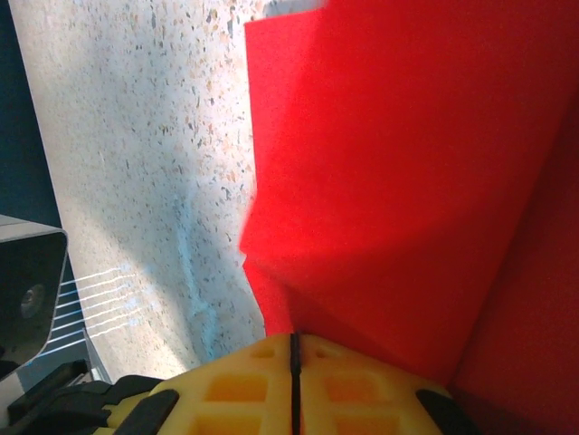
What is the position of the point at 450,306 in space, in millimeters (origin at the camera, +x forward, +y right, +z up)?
(60, 27, -15)

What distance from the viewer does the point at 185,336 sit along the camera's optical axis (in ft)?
0.587

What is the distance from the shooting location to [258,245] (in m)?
0.097

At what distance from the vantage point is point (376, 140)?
63 millimetres

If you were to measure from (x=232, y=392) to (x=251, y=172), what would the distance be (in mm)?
57

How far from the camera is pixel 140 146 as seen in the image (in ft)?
0.556

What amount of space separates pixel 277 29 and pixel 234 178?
45mm

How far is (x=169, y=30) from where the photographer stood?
4.75 inches

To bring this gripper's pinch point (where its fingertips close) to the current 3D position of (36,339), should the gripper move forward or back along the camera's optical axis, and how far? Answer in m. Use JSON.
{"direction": "forward", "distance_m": 0.018}

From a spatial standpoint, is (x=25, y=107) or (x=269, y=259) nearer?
(x=269, y=259)

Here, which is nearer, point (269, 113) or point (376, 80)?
point (376, 80)

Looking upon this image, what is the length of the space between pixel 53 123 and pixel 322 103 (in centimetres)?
40.5

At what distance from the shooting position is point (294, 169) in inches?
3.18

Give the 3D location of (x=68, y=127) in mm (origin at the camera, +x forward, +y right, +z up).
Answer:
(311, -197, 83)

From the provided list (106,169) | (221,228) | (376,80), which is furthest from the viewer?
(106,169)

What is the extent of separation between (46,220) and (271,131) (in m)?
0.582

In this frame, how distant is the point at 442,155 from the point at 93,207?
1.016 feet

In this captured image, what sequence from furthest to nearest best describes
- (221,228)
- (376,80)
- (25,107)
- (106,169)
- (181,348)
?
(25,107)
(106,169)
(181,348)
(221,228)
(376,80)

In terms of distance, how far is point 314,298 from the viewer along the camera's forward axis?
8.3cm

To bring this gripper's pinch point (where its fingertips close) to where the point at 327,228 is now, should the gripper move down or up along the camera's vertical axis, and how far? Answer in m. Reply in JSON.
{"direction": "up", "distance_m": 0.033}

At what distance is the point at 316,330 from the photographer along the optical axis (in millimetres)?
86

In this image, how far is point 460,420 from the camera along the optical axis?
0.054 metres

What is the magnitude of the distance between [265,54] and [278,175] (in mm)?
28

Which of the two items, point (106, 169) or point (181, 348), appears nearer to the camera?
point (181, 348)

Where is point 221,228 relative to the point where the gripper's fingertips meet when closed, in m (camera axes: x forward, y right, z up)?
(0.030, -0.025, 0.032)

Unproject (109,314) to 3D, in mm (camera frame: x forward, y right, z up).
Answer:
(353, -182, -93)

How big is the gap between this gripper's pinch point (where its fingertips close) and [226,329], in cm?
5.3
